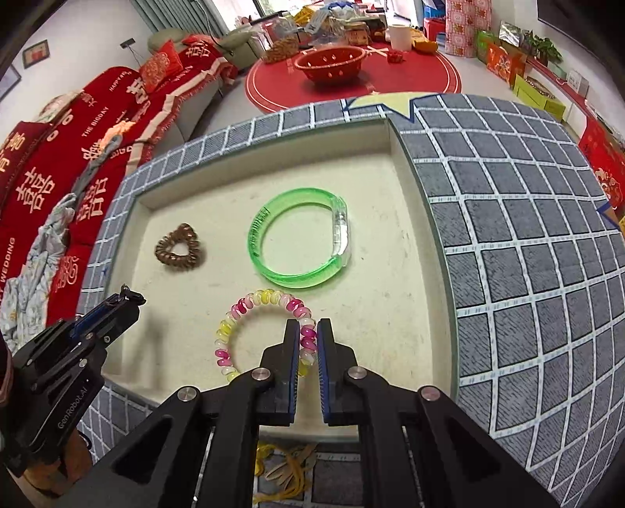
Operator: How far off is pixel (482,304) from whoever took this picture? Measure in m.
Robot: Looks like 0.121 m.
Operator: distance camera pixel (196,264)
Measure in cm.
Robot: Roughly 19.2 cm.
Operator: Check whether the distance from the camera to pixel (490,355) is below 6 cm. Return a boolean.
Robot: False
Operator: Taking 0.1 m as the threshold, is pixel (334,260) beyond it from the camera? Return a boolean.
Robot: True
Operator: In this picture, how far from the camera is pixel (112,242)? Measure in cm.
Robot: It's about 27.5 cm away.
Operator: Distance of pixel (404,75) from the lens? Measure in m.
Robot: Somewhere near 0.422 m.
